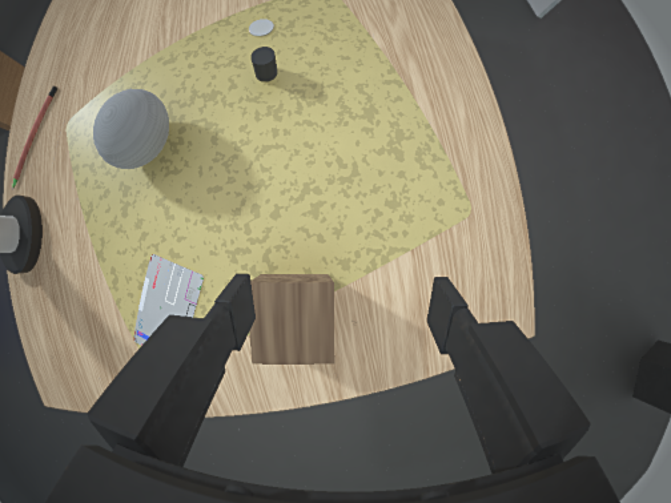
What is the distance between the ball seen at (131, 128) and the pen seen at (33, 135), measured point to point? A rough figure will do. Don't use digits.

Nine inches.

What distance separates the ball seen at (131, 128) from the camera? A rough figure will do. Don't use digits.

Six inches.

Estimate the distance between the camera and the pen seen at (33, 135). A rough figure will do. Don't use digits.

Seven inches.

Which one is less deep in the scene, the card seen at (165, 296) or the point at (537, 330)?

The card seen at (165, 296).

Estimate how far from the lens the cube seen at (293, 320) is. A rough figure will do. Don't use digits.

Seven inches.

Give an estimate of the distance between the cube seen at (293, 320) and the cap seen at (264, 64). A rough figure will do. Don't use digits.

Eight inches.

